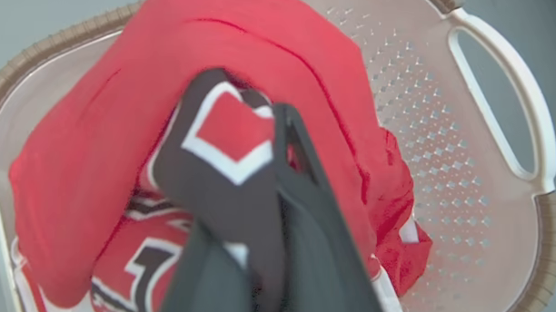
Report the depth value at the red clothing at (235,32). Approx. 11.2 centimetres.
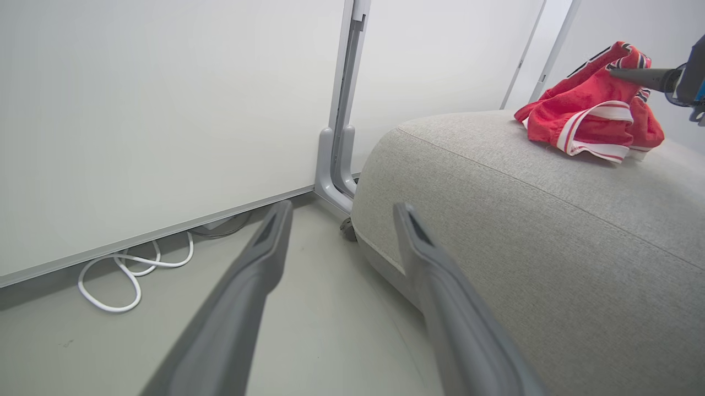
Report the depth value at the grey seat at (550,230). Approx. 28.7 centimetres.
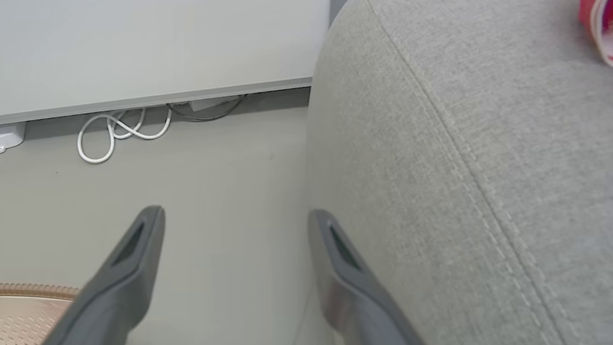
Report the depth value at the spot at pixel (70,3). Approx. 52.9 centimetres.
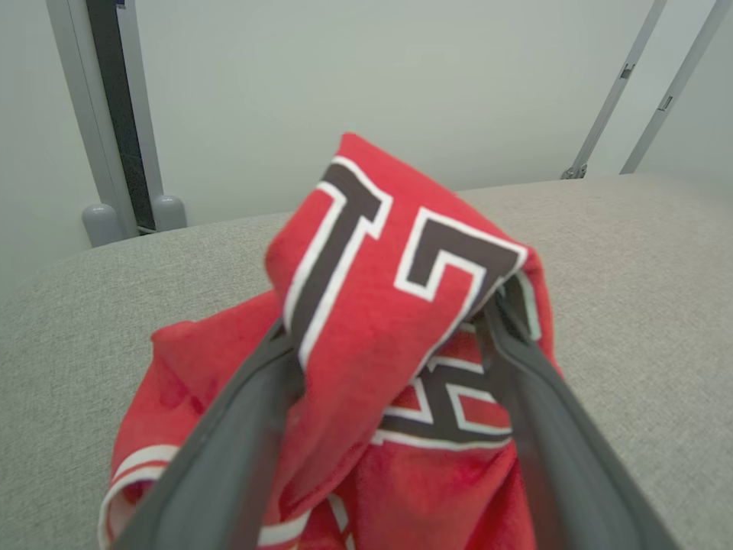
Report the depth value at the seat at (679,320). Approx. 27.0 centimetres.
